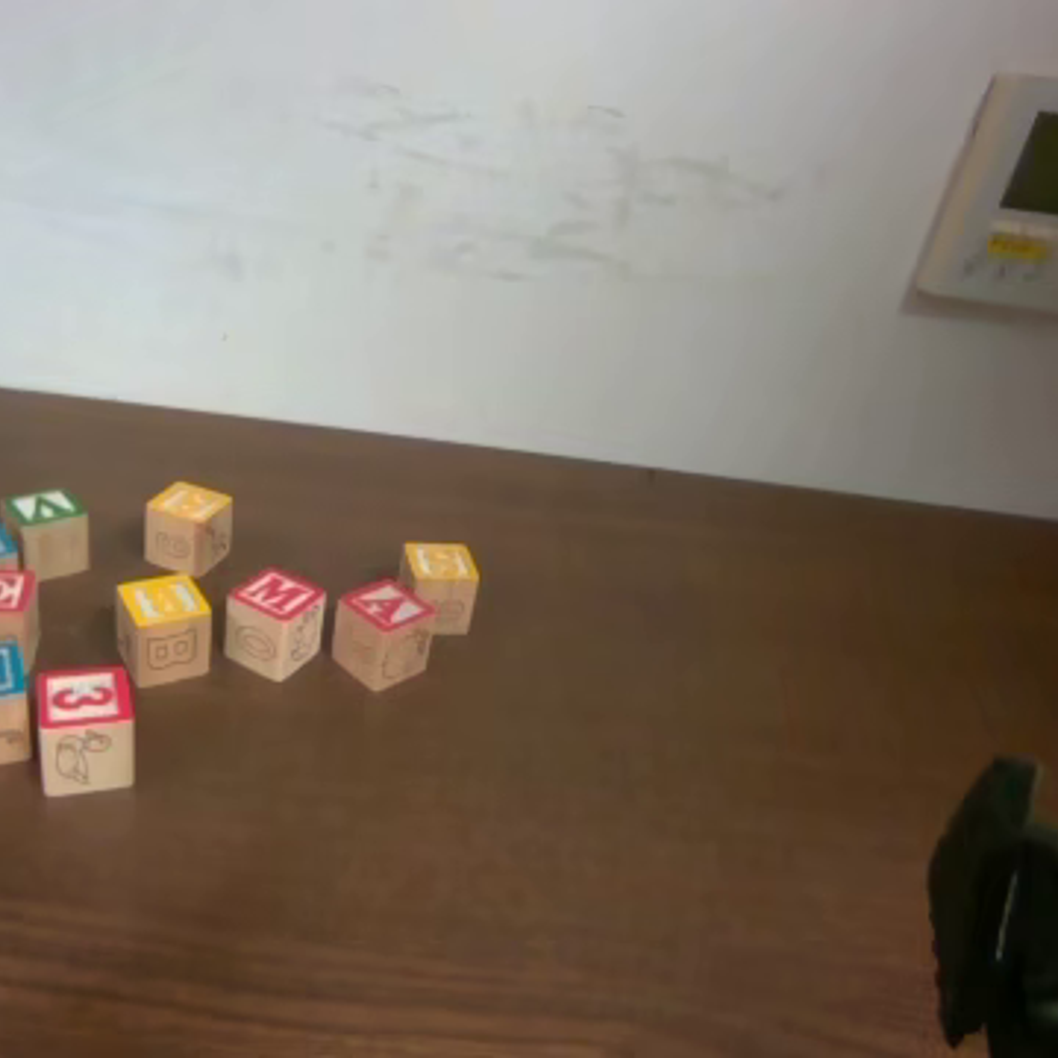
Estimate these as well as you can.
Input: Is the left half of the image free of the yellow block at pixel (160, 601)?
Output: No
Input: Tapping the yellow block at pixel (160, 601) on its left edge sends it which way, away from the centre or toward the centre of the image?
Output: Toward the centre
